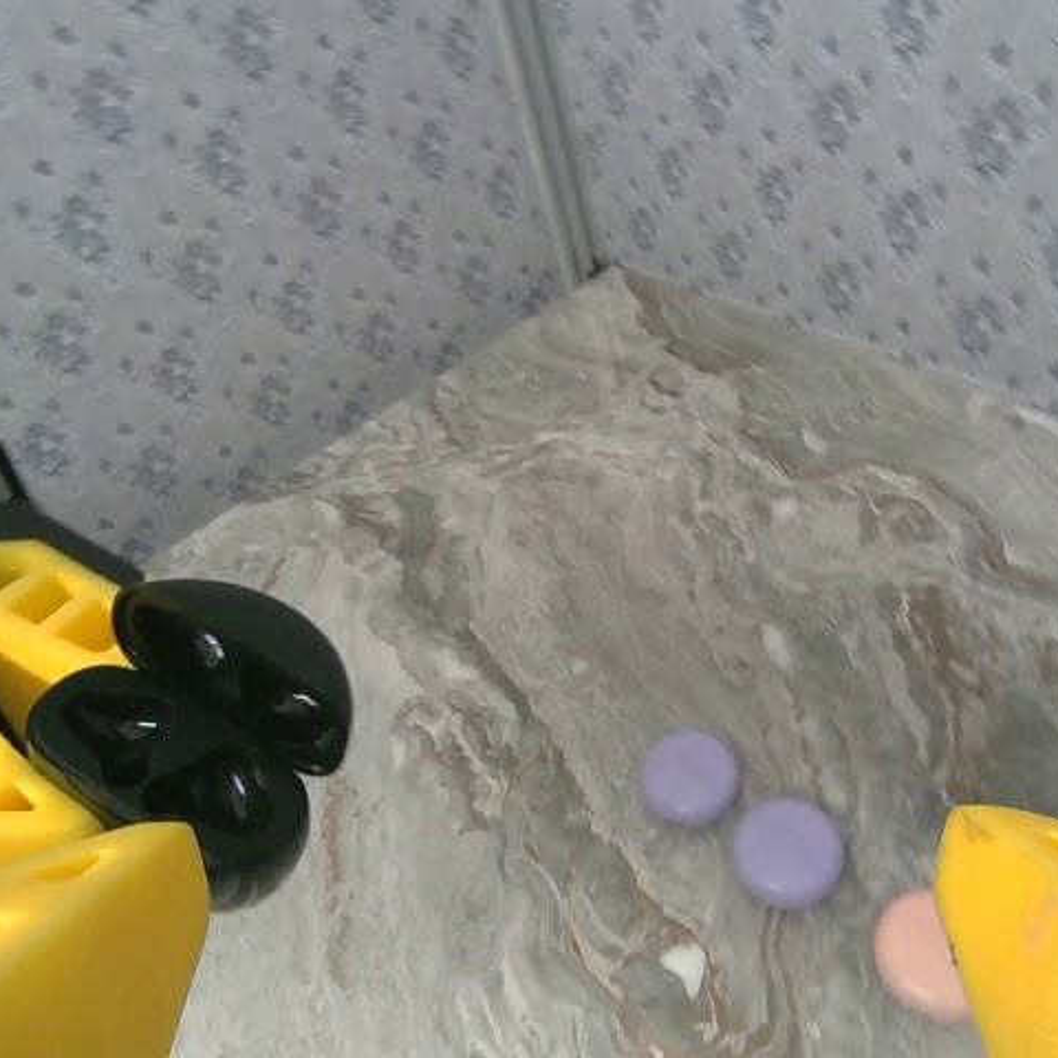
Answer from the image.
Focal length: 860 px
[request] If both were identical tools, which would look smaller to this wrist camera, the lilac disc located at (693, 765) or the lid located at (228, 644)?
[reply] the lilac disc
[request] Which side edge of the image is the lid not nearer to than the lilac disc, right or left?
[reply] right
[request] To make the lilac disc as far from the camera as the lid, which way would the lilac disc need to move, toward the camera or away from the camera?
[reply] toward the camera
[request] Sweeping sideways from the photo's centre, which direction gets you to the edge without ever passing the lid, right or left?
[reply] right
